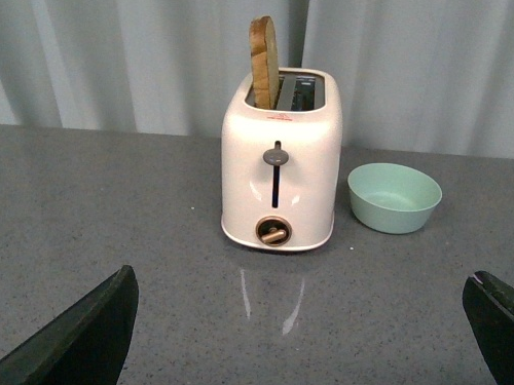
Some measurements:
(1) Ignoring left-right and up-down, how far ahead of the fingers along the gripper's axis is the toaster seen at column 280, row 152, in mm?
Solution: 276
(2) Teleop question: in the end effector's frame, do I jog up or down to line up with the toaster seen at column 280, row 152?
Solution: down
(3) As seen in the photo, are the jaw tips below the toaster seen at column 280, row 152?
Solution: yes
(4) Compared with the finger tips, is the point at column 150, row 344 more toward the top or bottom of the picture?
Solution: bottom
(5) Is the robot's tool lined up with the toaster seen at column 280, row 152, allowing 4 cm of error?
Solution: no
